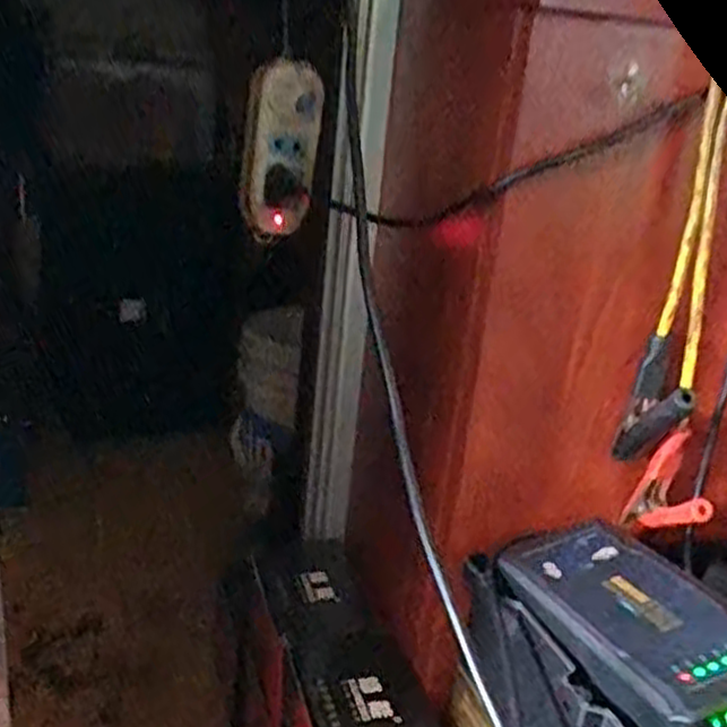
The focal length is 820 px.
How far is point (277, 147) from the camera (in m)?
0.66
